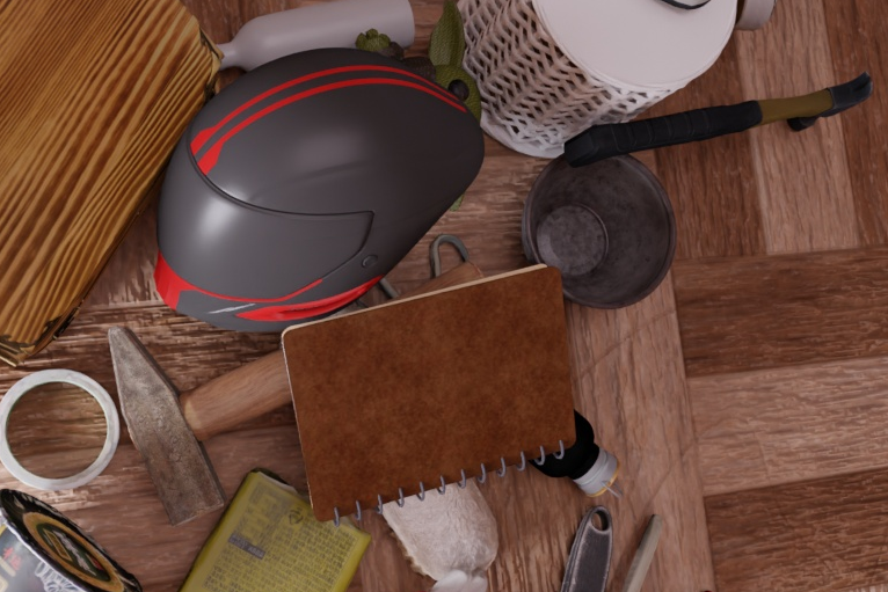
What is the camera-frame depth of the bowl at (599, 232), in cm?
95.6
